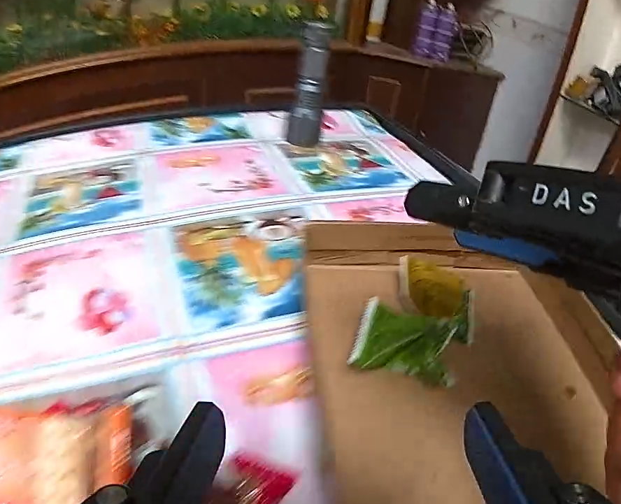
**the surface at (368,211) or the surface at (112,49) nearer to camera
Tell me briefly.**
Looks like the surface at (368,211).

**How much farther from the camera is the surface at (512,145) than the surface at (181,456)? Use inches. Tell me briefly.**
About 57.3 inches further away.

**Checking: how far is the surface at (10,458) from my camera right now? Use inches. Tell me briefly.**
The camera is 5.5 inches from the surface at (10,458).

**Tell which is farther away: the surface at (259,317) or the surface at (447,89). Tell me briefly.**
Farther: the surface at (447,89)

